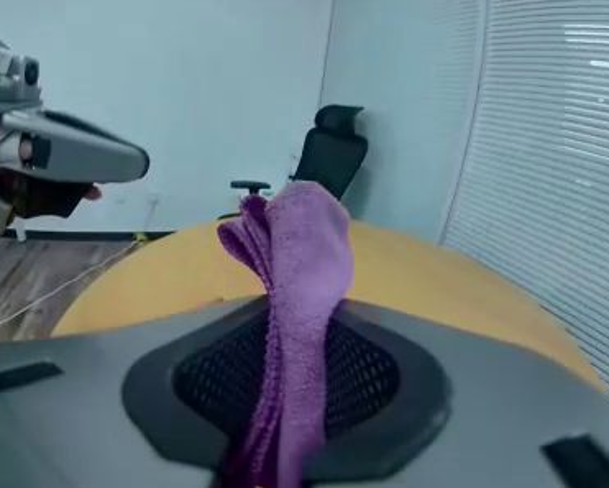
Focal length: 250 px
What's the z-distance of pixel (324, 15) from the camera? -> 1302 mm.
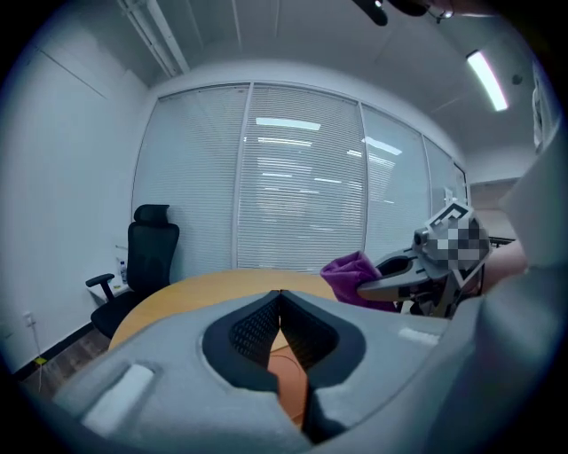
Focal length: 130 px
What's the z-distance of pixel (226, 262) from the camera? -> 1033 mm.
